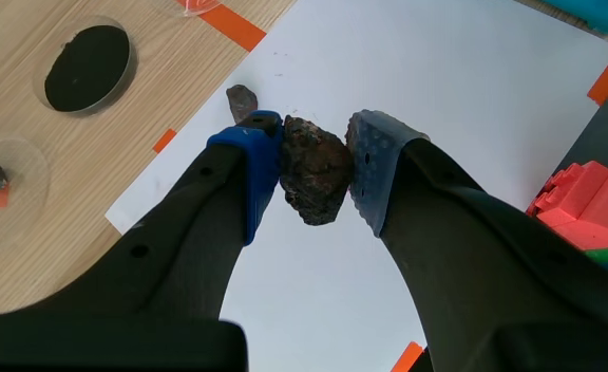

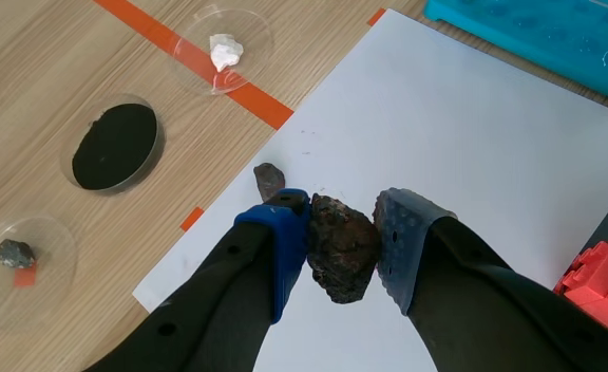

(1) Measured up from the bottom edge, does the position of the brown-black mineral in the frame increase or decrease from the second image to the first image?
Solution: Increase.
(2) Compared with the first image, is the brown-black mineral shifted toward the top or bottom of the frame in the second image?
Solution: Bottom.
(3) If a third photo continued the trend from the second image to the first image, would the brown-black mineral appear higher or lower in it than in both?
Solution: Higher.
